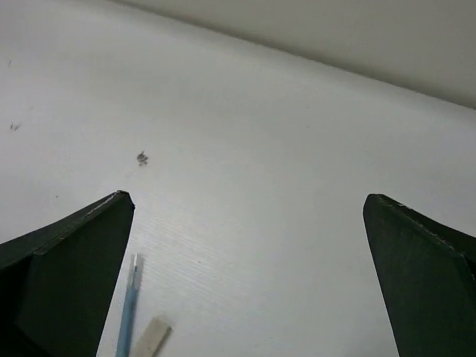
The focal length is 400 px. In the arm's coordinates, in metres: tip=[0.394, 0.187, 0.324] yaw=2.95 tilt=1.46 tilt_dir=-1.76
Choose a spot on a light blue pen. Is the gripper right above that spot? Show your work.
Light blue pen: pixel (127, 323)
Where the gripper would land: (249, 339)
Error right in the picture: about -0.130 m
Error up in the picture: about 0.013 m
Picture right, in the arm's axes = (cos(yaw), sin(yaw)) = (cos(2.95), sin(2.95)) = (-0.982, 0.190)
Picture up, in the arm's axes = (-sin(yaw), cos(yaw)) = (-0.190, -0.982)
Move = error right * picture right + error up * picture up = -0.130 * (-0.982, 0.190) + 0.013 * (-0.190, -0.982) = (0.125, -0.037) m
Target = tip + move = (0.394, 0.187) + (0.125, -0.037) = (0.519, 0.150) m
Length of the move = sqrt(0.125^2 + (-0.037)^2) = 0.130 m
Lined up (within 0.02 m)? 0.130 >= 0.02, so no
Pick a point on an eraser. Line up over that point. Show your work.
Eraser: pixel (149, 346)
Where the gripper would land: (249, 339)
Error right in the picture: about -0.102 m
Error up in the picture: about -0.010 m
Picture right, in the arm's axes = (cos(yaw), sin(yaw)) = (cos(2.95), sin(2.95)) = (-0.982, 0.190)
Picture up, in the arm's axes = (-sin(yaw), cos(yaw)) = (-0.190, -0.982)
Move = error right * picture right + error up * picture up = -0.102 * (-0.982, 0.190) + (-0.010) * (-0.190, -0.982) = (0.102, -0.010) m
Target = tip + move = (0.394, 0.187) + (0.102, -0.010) = (0.496, 0.177) m
Length of the move = sqrt(0.102^2 + (-0.010)^2) = 0.102 m
Already lined up (within 0.02 m)? 0.102 >= 0.02, so no
